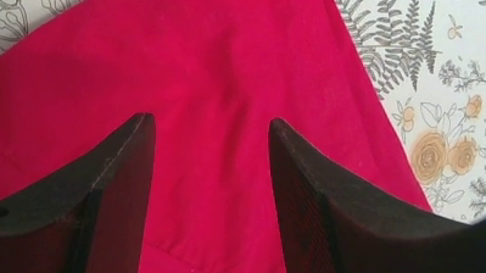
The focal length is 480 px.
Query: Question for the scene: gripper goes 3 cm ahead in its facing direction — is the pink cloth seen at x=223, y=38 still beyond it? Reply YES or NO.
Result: YES
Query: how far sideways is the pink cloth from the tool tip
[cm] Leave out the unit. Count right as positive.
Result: 0.7
